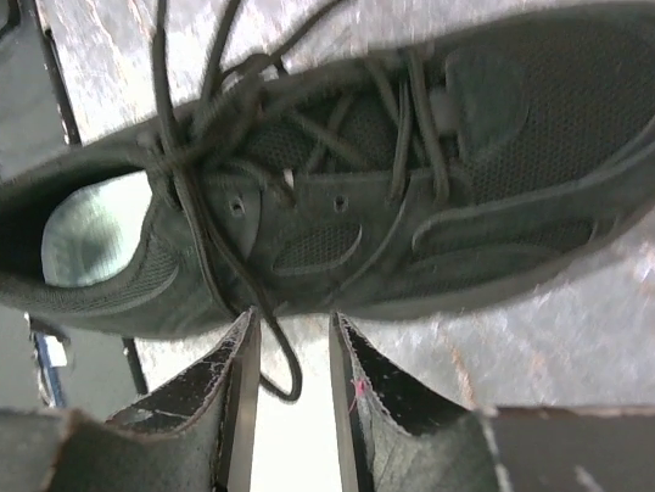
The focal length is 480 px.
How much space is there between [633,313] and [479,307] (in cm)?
5.8

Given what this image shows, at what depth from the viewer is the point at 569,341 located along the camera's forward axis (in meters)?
0.198

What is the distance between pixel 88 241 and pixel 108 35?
0.149 m

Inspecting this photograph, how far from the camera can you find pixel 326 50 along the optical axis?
24.0cm

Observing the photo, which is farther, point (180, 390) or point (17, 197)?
point (17, 197)

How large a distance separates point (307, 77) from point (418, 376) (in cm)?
13.9

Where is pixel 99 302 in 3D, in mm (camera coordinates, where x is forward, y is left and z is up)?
(167, 83, -21)

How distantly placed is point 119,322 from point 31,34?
245 mm

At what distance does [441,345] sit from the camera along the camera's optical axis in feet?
0.700

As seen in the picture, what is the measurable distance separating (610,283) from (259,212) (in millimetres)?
146

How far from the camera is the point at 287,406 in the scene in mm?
235

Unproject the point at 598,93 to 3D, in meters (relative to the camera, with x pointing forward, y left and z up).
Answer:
(0.142, -0.078, 0.044)

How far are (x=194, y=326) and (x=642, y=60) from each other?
0.564ft

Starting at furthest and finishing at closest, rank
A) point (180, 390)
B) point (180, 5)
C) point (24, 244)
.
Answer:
point (180, 5) → point (24, 244) → point (180, 390)

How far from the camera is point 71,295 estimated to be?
6.60 inches

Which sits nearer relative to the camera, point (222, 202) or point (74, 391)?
point (222, 202)

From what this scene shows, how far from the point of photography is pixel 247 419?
0.354 ft

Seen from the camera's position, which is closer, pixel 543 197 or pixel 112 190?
pixel 543 197

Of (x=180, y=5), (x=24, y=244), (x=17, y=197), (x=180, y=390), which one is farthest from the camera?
(x=180, y=5)

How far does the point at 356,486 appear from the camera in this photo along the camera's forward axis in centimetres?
8.1

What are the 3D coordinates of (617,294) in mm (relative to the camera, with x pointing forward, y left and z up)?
(194, -115, -19)

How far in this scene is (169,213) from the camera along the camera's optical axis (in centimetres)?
13.9

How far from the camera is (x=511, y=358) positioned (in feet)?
0.669
